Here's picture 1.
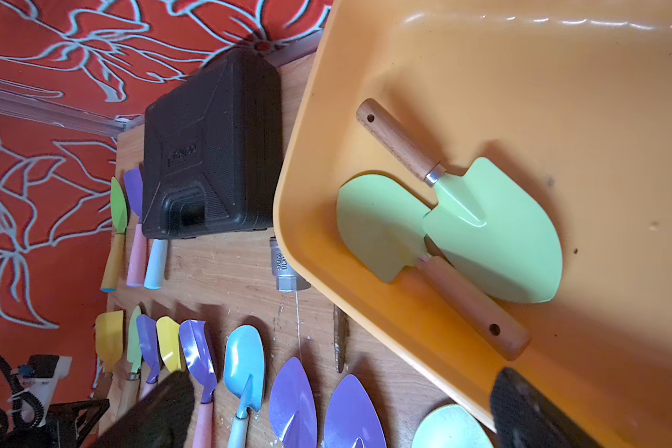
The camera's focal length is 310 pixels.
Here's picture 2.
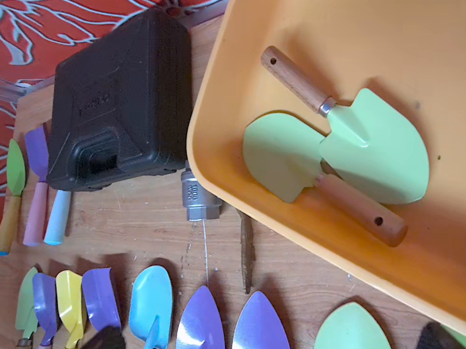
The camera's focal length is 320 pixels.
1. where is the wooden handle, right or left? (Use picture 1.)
right
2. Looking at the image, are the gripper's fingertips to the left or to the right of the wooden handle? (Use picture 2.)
left
